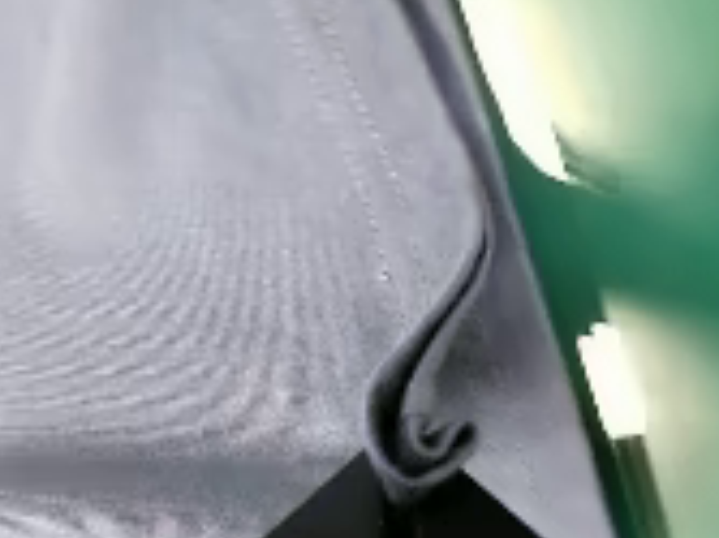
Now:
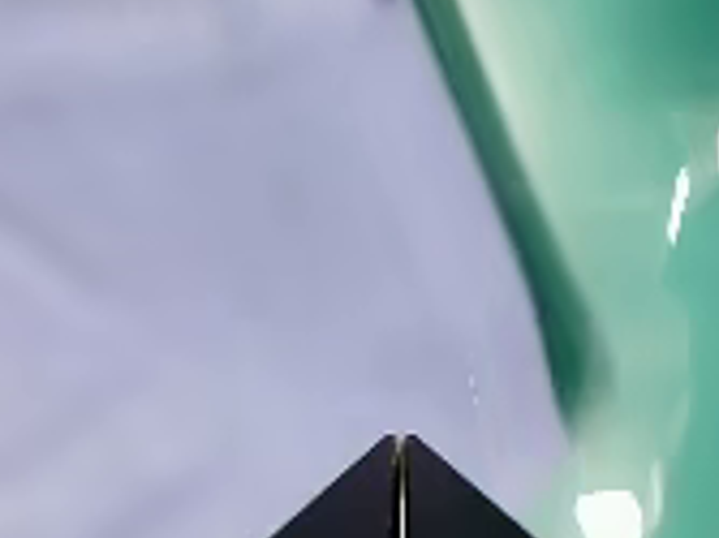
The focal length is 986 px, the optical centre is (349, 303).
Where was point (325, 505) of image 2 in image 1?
on the gripper
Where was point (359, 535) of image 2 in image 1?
on the gripper
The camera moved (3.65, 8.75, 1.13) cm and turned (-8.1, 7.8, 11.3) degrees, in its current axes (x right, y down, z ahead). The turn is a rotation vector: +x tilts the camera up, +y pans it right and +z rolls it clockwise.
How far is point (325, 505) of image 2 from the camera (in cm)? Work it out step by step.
Same point in image 1: it moves with the camera, so can't triangulate
Depth by eye: about 13.3 cm
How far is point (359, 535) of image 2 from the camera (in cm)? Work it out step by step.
Same point in image 1: it moves with the camera, so can't triangulate
Depth by eye: about 12.4 cm
